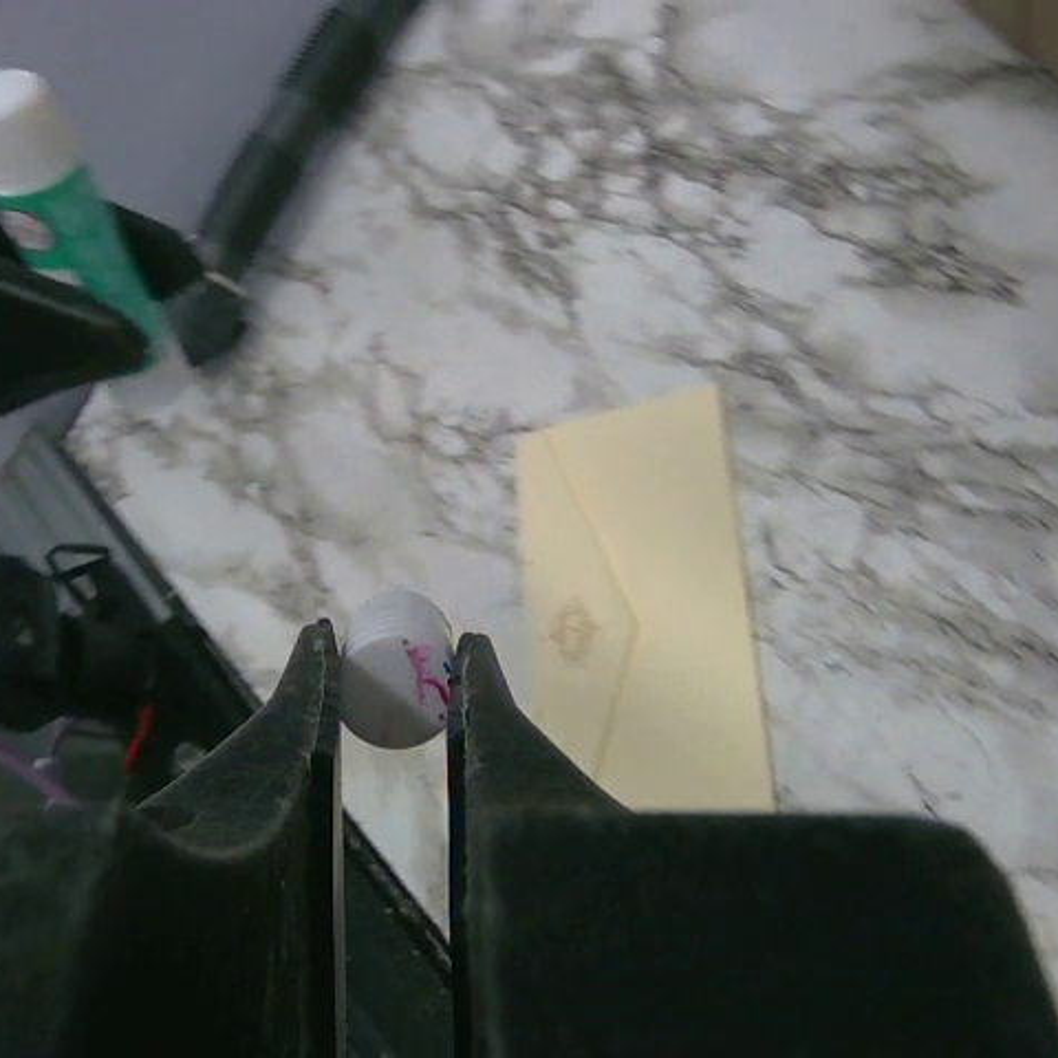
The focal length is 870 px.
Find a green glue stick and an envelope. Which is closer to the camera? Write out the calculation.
Green glue stick: at (14, 137), depth ≈ 15.4 cm
Envelope: at (646, 684), depth ≈ 39.3 cm
Compare the depths: 15.4 < 39.3
Closer to the camera: green glue stick
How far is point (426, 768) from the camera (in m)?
0.45
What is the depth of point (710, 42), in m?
0.46
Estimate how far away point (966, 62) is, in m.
0.38
